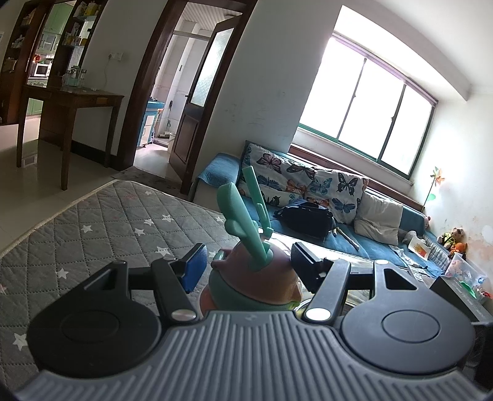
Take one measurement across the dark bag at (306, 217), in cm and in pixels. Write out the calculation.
Physical span: about 41.0 cm
Edges: (280, 208), (334, 228)
Span in the image = sqrt((334 - 280)^2 + (228 - 208)^2) = 58 px
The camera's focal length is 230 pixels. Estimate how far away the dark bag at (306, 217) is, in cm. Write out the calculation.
Distance from the camera = focal length * physical span / span in the image = 230 * 41.0 / 58 = 162.6 cm
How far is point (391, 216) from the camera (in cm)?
194.1
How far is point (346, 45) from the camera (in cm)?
230.5
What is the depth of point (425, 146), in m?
2.535
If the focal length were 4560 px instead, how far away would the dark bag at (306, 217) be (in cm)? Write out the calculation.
Distance from the camera = focal length * physical span / span in the image = 4560 * 41.0 / 58 = 3223.4 cm
